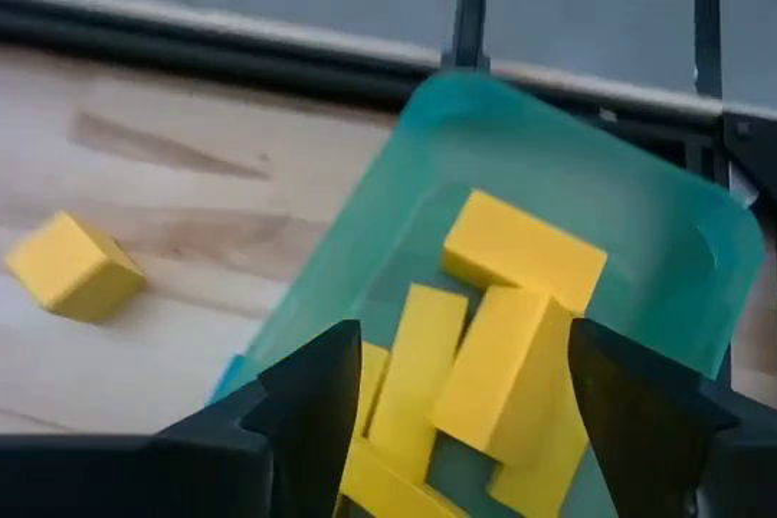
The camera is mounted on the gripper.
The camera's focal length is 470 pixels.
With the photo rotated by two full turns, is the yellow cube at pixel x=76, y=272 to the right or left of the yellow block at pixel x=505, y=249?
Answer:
left
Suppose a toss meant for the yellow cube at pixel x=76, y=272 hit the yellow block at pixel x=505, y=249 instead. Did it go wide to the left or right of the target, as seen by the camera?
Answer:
right
